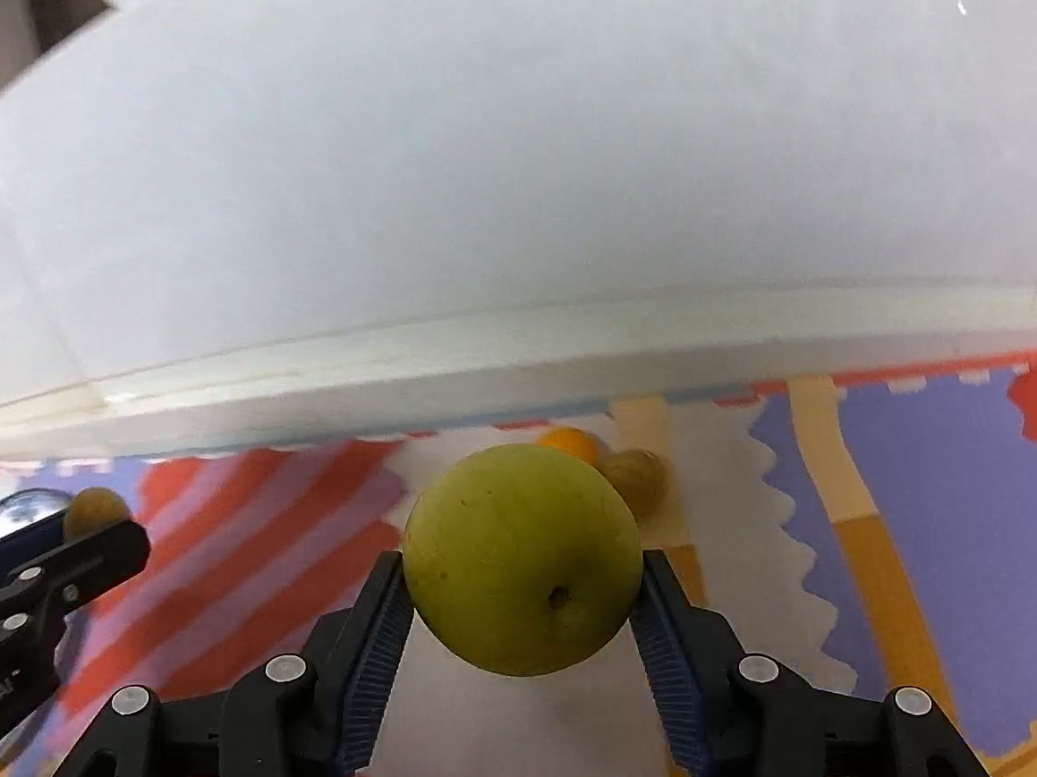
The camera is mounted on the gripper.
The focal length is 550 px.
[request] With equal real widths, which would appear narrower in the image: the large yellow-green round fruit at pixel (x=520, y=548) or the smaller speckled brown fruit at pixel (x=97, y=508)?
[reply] The smaller speckled brown fruit
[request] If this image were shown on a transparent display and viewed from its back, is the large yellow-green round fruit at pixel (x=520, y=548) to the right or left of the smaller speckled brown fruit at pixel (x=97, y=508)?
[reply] Left
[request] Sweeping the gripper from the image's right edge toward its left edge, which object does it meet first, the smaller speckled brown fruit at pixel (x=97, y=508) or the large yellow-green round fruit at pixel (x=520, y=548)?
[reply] The large yellow-green round fruit
